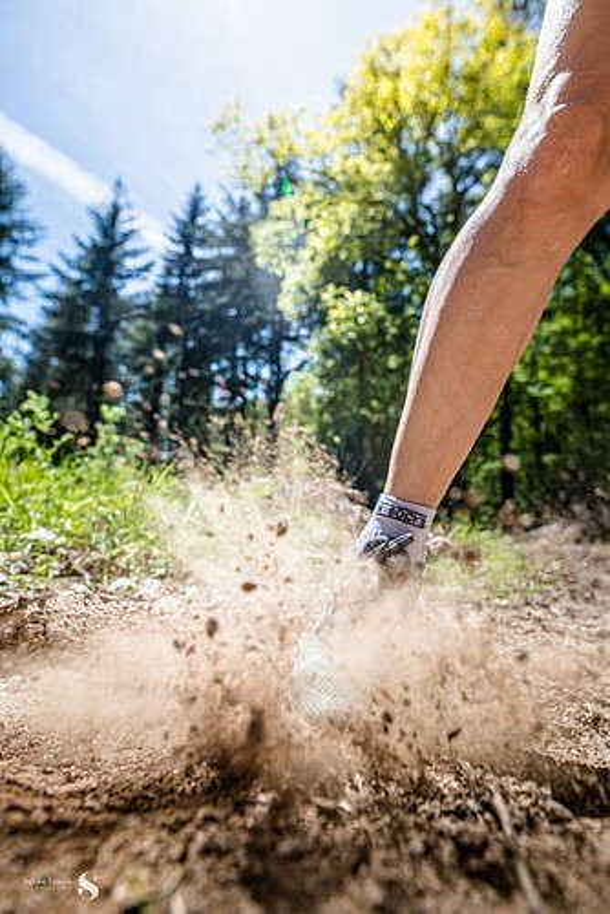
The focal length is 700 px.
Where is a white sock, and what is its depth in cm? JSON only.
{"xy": [399, 525], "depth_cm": 92.6}
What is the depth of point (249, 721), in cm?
79.4
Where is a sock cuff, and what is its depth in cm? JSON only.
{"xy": [404, 512], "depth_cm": 93.1}
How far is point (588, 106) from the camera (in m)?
0.890
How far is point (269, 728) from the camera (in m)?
0.783
